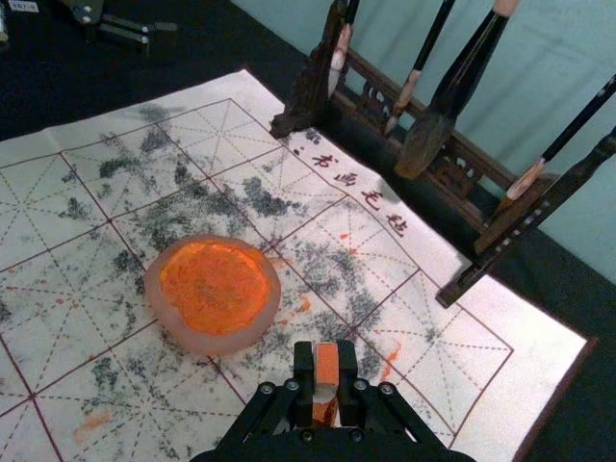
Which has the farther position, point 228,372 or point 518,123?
point 518,123

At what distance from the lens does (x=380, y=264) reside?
0.333m

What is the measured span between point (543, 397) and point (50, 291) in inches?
14.91

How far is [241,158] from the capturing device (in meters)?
0.393

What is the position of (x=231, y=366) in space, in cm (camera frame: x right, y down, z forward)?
(-5.2, 9.5, 26.7)

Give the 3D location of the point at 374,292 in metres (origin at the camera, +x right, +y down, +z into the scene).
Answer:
(0.058, 0.051, 0.316)

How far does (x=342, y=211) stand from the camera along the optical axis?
1.193 ft

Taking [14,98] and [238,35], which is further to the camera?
[238,35]

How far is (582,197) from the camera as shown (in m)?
0.368

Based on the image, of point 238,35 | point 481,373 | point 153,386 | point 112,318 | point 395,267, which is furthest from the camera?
point 238,35

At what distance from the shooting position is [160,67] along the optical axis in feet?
1.516

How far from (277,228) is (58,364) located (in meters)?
0.192

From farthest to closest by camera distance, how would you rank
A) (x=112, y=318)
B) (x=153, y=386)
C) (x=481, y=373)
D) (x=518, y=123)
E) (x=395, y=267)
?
(x=518, y=123)
(x=395, y=267)
(x=481, y=373)
(x=112, y=318)
(x=153, y=386)

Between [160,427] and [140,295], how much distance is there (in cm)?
9.6

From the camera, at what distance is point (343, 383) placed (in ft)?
0.487

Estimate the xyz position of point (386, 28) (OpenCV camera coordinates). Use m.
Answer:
(0.096, -0.240, 0.446)

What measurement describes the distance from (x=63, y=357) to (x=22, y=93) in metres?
0.298

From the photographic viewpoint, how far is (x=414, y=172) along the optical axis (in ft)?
1.074

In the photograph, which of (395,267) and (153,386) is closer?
(153,386)

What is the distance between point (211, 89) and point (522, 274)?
0.396 meters

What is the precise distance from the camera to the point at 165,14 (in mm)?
542

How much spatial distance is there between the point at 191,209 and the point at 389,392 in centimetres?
25.5

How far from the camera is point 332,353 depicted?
154 mm
